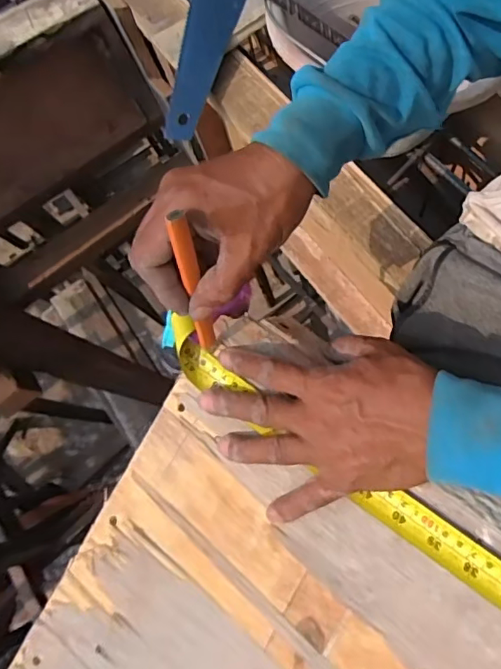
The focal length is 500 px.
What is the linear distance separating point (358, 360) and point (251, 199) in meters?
0.13

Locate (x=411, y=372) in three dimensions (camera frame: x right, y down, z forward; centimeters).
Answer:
(10.7, 1.9, 32.8)

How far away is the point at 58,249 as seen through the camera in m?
1.06

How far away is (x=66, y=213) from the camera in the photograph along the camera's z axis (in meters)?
1.04

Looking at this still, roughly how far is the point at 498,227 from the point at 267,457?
10.48 inches

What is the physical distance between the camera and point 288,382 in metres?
0.36

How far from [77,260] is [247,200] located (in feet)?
2.85

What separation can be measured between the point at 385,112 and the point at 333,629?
0.34m

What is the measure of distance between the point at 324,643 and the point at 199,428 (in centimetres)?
15.7

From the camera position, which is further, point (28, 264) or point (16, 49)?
point (28, 264)

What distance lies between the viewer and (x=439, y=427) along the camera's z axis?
12.38 inches

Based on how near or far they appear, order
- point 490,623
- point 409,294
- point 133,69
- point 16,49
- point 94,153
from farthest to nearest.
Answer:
point 94,153 > point 133,69 > point 16,49 > point 409,294 > point 490,623

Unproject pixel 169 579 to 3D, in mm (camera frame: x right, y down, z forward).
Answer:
(-45, 156, 435)

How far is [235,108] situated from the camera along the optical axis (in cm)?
60.7

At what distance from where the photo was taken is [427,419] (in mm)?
320

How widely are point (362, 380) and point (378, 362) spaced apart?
0.02m

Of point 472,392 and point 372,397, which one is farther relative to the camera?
point 372,397

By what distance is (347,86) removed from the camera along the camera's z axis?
28.1 cm

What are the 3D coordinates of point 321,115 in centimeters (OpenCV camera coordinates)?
(4.4, -13.6, 28.3)

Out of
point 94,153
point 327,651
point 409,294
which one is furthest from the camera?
point 94,153

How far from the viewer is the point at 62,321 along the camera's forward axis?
221.6 centimetres

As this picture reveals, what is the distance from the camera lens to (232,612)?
0.41 metres

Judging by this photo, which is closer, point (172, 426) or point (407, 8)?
point (407, 8)
